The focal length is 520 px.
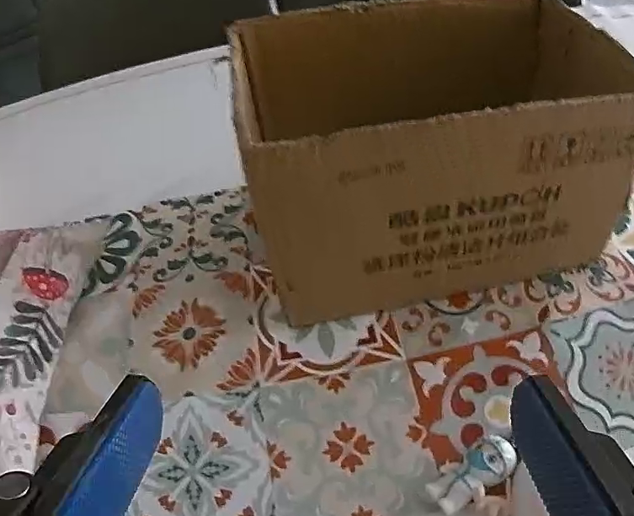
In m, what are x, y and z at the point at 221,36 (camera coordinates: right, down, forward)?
(-0.134, -0.303, 0.660)

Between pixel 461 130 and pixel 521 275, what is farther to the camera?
pixel 521 275

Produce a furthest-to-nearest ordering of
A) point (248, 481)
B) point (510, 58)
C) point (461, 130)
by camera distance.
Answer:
point (510, 58), point (248, 481), point (461, 130)

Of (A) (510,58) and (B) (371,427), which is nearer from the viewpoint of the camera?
(B) (371,427)

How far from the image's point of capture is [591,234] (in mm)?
313

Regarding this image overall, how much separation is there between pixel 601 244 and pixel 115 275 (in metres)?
0.37

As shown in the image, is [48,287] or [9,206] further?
[9,206]

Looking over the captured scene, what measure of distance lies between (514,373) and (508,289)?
66 millimetres

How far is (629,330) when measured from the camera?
1.003 feet

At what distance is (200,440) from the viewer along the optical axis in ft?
0.98

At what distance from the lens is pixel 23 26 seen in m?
1.37

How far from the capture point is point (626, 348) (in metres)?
0.30

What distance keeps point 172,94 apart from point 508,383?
483mm

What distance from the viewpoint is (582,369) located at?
294 mm

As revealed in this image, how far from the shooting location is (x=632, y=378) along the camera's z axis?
283mm

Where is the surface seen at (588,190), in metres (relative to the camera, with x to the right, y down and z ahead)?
(0.162, -0.039, 0.277)

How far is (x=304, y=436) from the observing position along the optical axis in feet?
0.96

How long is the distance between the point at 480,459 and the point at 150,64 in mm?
616

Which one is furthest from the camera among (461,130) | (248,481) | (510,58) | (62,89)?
(62,89)

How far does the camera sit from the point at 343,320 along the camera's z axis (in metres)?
0.34

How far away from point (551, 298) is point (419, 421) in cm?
12.9

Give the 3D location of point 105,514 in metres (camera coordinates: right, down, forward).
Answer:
(-0.040, 0.048, 0.083)

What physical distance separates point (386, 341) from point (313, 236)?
3.83 inches
